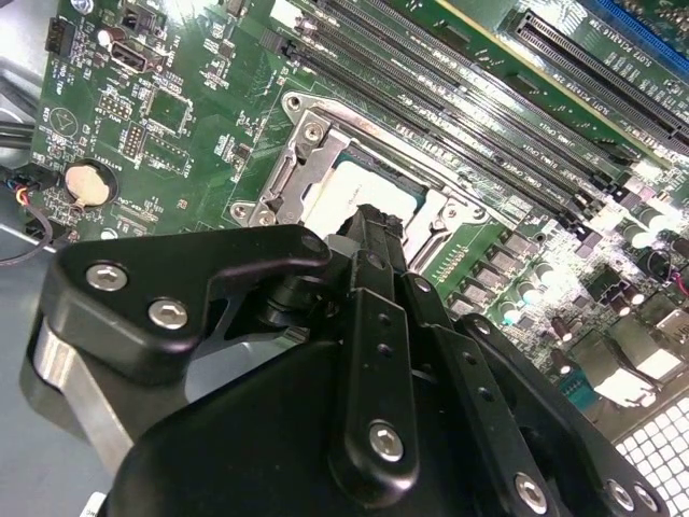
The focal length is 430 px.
Input: Report the depth value at the spot at pixel (652,357).
Output: Its depth is about 191 mm.
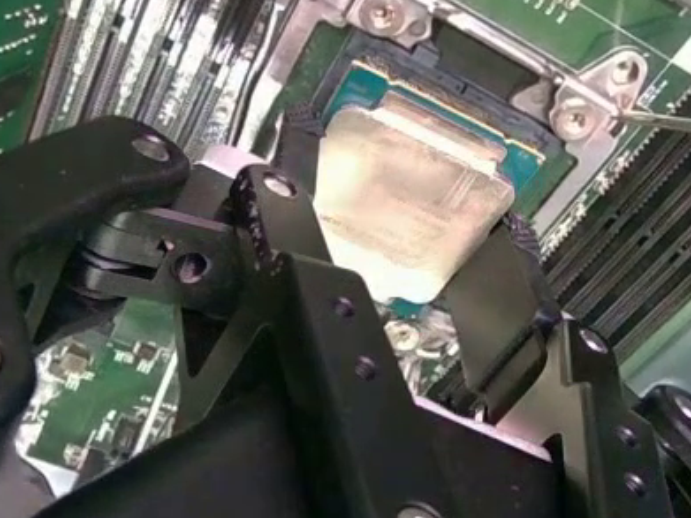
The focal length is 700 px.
Input: Report the depth value at the spot at pixel (504,319).
Output: Its depth is about 133 mm.
